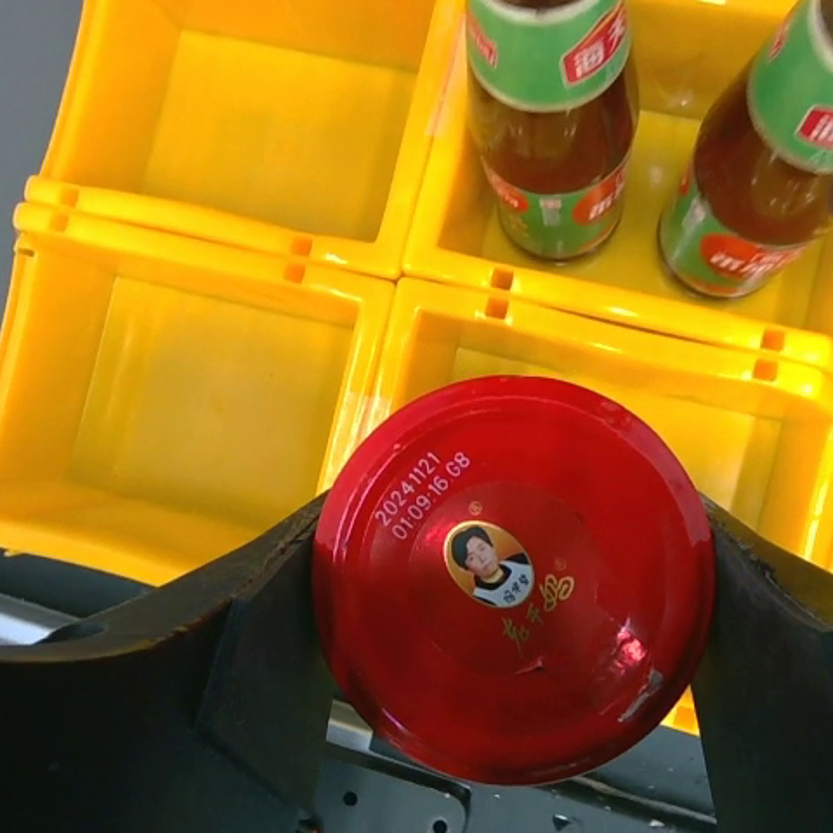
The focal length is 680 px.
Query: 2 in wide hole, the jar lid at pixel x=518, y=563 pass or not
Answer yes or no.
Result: No
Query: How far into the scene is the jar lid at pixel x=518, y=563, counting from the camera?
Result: About 0.11 m
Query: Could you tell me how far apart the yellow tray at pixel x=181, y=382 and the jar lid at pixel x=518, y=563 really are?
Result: About 0.26 m
